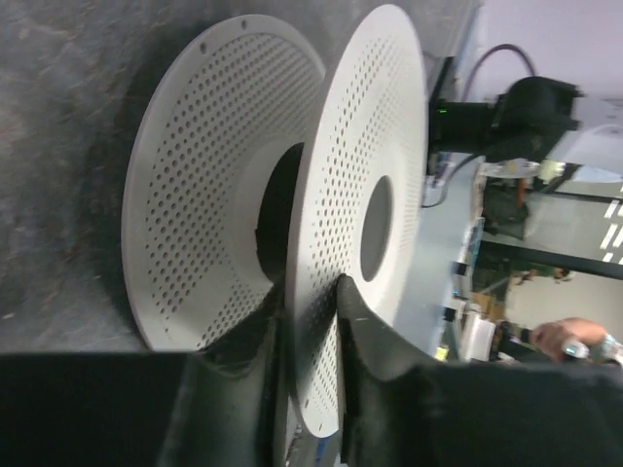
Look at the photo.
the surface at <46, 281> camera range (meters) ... 0.13
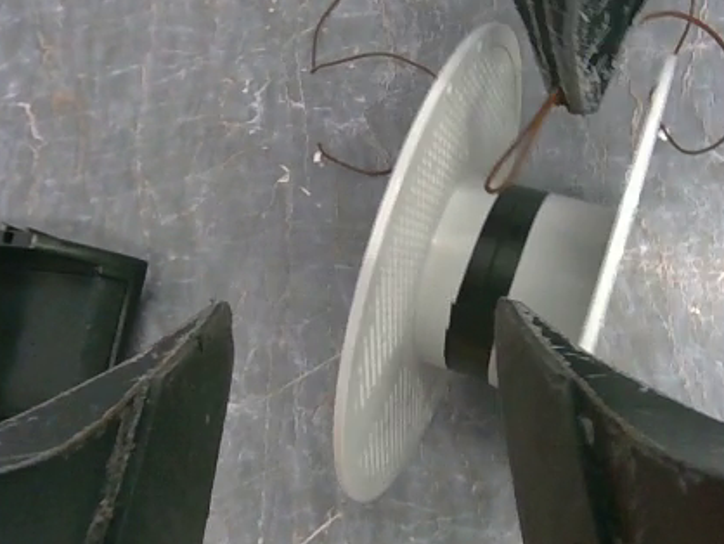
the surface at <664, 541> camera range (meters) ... 0.06
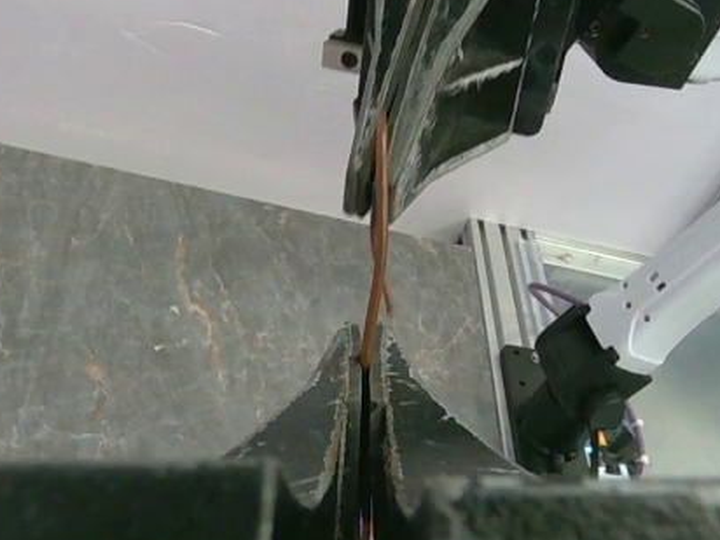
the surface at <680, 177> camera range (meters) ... 0.83
